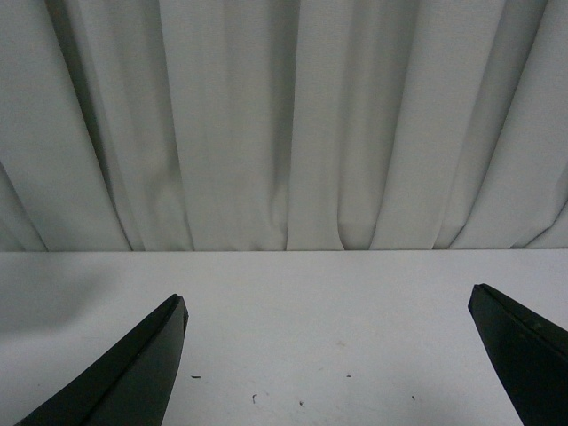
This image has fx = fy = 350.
Query: Check whether the distance from the camera to the point at (424,188) is below 29 cm.
Result: no
Query: Which has the lower depth value, the point at (330,275) or the point at (417,115)?
Result: In the depth comparison of the point at (330,275) and the point at (417,115), the closer one is the point at (417,115).
Query: How far away from the viewer does the point at (528,115) sit?
Result: The camera depth at the point at (528,115) is 40.0 cm.
Query: depth from camera for the point at (27,114)
Result: The camera depth at the point at (27,114) is 41.1 cm.
Query: Is it more than 60 cm from the camera to the point at (222,58)?
Result: no
